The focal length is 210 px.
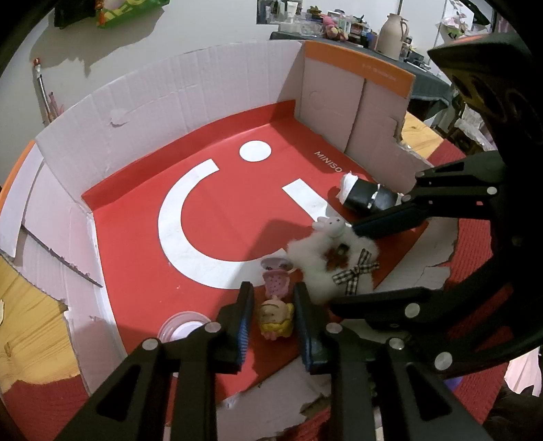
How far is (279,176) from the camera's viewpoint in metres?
0.19

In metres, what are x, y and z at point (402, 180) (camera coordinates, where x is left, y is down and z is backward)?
(-0.124, -0.040, -0.171)

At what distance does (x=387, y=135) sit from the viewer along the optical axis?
163 mm

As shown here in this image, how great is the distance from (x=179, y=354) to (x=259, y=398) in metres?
0.06

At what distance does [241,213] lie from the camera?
0.17m

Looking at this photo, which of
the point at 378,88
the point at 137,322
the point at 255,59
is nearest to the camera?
the point at 137,322

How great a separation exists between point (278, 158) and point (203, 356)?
185mm

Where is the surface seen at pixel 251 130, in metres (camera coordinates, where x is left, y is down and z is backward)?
(0.023, -0.104, -0.226)

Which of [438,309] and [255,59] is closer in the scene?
[438,309]

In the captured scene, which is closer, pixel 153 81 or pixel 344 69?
pixel 153 81

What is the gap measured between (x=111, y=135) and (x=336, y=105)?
22.0 cm

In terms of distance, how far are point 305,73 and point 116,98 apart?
0.647ft

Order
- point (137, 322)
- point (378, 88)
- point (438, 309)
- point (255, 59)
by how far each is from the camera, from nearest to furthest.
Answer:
point (438, 309), point (137, 322), point (378, 88), point (255, 59)

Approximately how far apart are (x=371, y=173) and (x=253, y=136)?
13.3cm

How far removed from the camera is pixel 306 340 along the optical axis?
7.3 cm

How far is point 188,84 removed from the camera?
0.15 metres

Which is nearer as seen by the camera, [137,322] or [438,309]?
[438,309]

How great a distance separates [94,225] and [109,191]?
0.04 metres

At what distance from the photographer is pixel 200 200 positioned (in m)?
0.17

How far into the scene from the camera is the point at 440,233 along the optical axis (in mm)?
120

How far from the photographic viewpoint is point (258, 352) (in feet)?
0.35

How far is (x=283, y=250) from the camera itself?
0.15 m

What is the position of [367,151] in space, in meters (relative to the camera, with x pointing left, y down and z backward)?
(-0.098, -0.072, -0.193)
